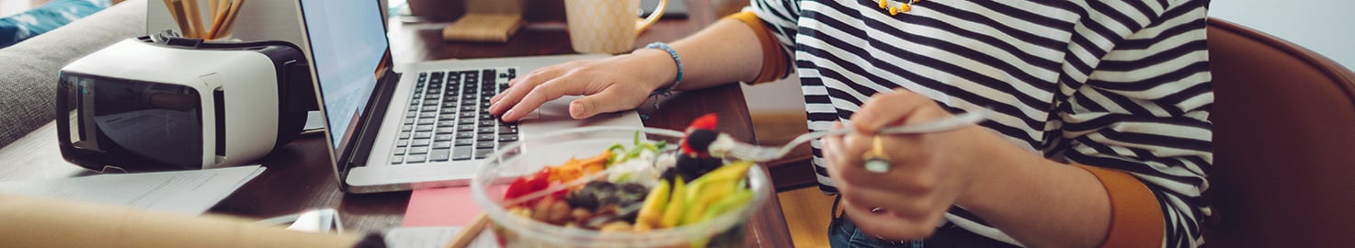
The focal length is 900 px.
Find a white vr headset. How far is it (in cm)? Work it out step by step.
Pixel: (182, 103)
Edges: (57, 114), (312, 93)
Size in the image = √((312 - 57)² + (114 - 93)²) = 256 px
True size ≈ 21.6 cm
Distance = focal length · true size / size in the image = 900 · 21.6 / 256 = 75.9 cm
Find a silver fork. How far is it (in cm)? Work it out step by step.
Pixel: (802, 139)
Edges: (713, 152), (981, 119)
Size in the image = √((981 - 713)² + (152 - 119)²) = 270 px
True size ≈ 15.0 cm
Distance = focal length · true size / size in the image = 900 · 15.0 / 270 = 50.0 cm
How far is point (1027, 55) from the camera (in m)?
0.817
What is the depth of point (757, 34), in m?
1.113
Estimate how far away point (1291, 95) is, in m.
0.726
